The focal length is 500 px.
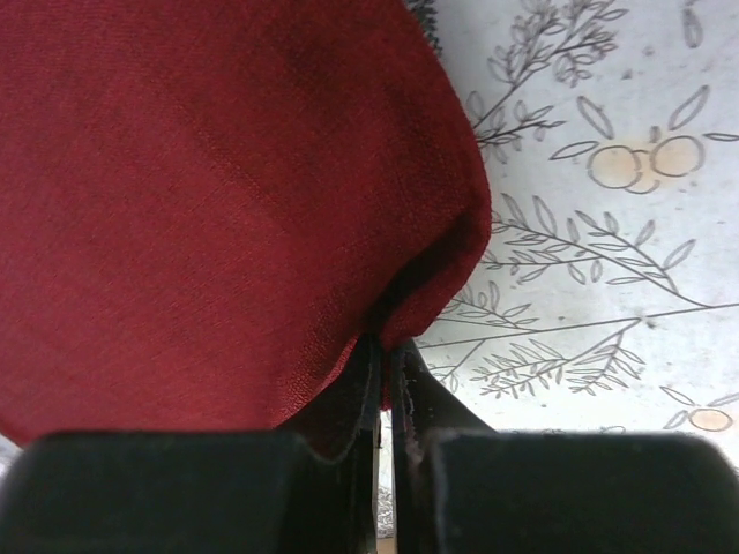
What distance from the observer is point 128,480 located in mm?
33

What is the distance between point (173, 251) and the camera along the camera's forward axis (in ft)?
0.54

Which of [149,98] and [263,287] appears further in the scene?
[263,287]

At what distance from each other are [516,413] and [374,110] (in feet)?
0.33

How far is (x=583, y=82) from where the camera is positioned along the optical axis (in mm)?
86

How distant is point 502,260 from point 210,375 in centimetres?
14.3

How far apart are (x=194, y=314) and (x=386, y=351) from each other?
88 millimetres

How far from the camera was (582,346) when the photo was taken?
0.12 meters

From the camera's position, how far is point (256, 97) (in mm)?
115

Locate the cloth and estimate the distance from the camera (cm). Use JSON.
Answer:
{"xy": [151, 208], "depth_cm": 15.5}

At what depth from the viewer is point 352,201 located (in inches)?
4.79

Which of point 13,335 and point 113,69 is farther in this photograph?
point 13,335

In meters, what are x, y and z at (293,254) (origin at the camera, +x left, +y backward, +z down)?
(0.021, -0.143, -0.006)

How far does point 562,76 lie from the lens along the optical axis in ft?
0.29

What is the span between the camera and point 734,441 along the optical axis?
0.410 ft

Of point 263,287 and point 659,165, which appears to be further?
point 263,287

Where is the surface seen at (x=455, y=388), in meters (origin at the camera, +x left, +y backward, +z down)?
(-0.027, -0.155, 0.035)
